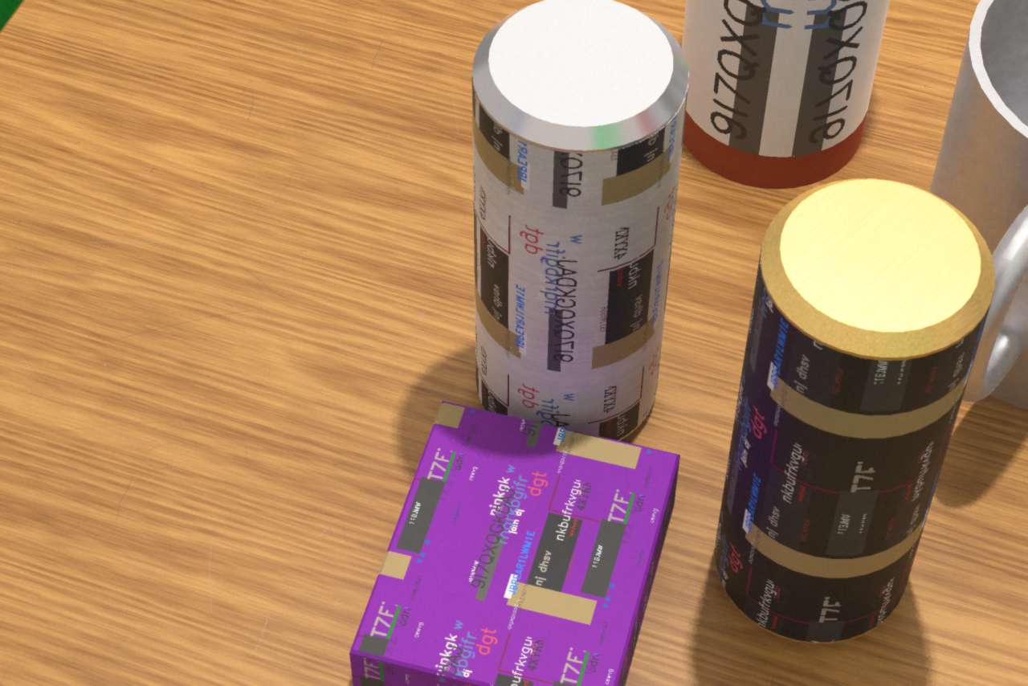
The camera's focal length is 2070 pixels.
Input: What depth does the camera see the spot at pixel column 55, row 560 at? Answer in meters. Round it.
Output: It's about 0.57 metres away.
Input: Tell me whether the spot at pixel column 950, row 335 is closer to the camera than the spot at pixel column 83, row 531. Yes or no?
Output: Yes.
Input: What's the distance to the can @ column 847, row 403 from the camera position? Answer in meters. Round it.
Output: About 0.47 metres.
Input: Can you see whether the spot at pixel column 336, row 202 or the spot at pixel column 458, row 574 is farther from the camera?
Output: That would be the spot at pixel column 336, row 202.
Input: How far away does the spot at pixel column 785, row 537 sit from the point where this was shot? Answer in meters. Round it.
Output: That's 0.52 metres.
